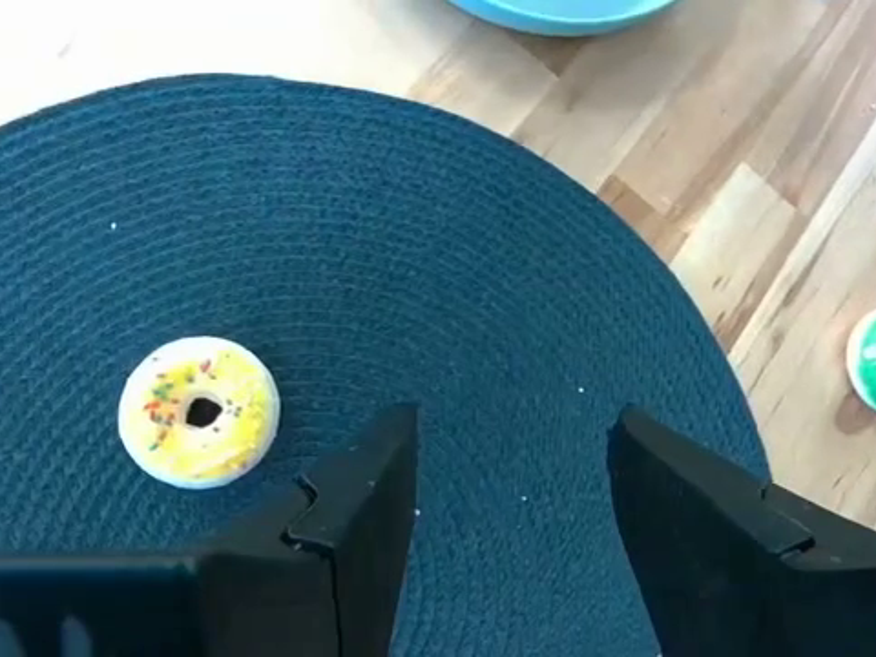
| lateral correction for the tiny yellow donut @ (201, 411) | left |
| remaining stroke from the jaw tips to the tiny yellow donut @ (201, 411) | 8.4 cm |
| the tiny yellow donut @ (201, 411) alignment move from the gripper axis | 10.2 cm left and 3.9 cm down |
